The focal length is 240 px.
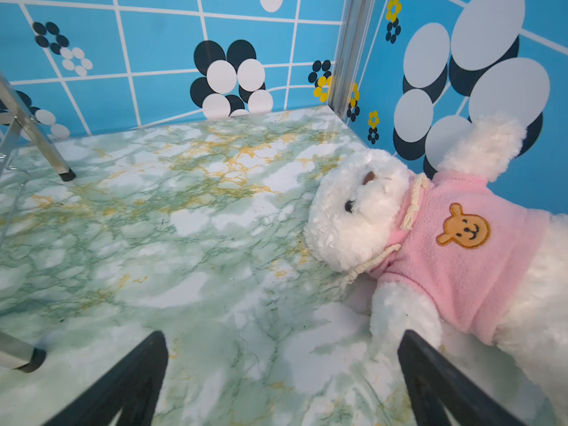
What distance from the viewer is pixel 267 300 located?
9.68 inches

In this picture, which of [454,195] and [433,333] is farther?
[454,195]

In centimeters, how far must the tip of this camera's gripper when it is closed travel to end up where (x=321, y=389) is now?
14.4

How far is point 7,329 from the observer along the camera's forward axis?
0.671 feet

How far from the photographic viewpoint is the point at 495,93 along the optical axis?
0.31 meters

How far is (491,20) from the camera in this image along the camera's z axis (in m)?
0.30

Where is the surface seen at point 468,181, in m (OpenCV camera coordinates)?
(0.179, -0.029, 0.237)

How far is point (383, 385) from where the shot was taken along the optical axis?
0.692 feet

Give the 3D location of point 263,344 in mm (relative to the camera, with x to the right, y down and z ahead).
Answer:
(-19, 113, 220)

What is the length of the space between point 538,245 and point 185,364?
297 millimetres

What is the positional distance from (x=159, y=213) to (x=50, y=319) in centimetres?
13.8

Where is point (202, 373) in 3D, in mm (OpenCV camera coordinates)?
(-69, 127, 201)

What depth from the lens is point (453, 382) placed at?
0.07m

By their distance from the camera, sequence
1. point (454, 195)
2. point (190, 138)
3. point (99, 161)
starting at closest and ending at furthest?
point (454, 195) → point (99, 161) → point (190, 138)

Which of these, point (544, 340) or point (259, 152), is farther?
point (259, 152)

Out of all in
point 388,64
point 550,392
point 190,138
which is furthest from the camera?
point 388,64

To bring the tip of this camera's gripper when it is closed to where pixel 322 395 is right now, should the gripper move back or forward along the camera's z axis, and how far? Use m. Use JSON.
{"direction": "forward", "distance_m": 0.105}

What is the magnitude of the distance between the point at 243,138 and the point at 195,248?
0.23 meters

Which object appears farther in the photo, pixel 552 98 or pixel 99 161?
pixel 99 161

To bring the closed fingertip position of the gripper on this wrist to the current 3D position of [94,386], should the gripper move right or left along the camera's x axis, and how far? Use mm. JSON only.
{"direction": "left", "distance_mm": 53}

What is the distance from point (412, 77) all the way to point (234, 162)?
0.33 m

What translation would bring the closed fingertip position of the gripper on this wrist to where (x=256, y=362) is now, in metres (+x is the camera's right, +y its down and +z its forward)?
(-0.022, 0.074, 0.115)

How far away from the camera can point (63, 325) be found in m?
0.21

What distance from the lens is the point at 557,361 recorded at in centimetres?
16.5

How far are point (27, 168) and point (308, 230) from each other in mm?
405

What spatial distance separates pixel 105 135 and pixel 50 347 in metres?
0.32

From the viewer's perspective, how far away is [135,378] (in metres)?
0.08
